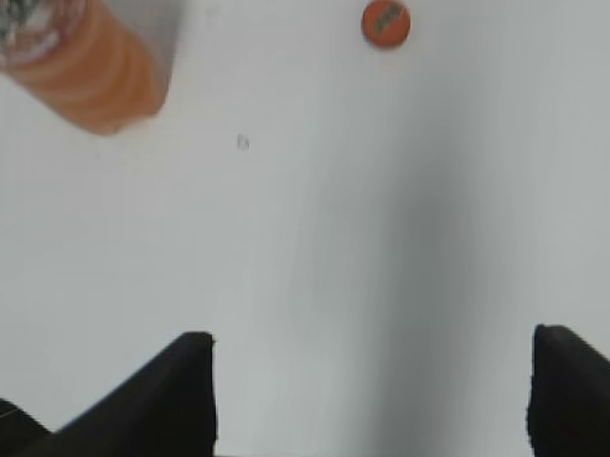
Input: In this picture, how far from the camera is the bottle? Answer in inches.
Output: 9.3
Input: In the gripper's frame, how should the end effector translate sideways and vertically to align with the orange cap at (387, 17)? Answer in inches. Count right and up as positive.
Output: (+0.5, +1.9)
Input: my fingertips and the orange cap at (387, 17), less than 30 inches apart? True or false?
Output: true
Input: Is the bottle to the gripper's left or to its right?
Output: left
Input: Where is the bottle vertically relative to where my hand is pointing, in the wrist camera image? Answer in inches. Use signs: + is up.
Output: +2.0
